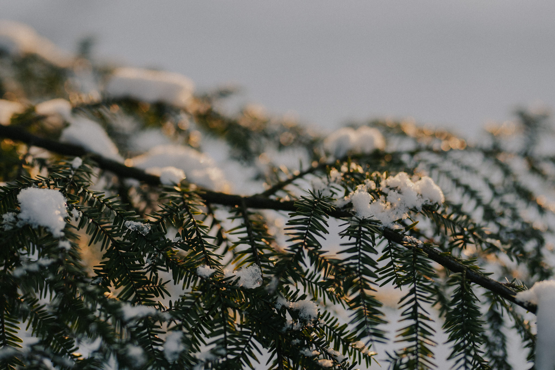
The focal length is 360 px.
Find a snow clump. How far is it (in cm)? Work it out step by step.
Location: (394, 197)
Endpoints: (342, 203), (441, 189)
Span in pixels = √((441 − 342)² + (203 − 189)²) = 100 px
True span ≈ 8.5 cm
Distance = focal length × true span / span in pixels = 360 × 8.5 / 100 = 30.6 cm
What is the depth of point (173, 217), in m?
0.326
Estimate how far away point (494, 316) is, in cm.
39.1
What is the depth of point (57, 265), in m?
0.251
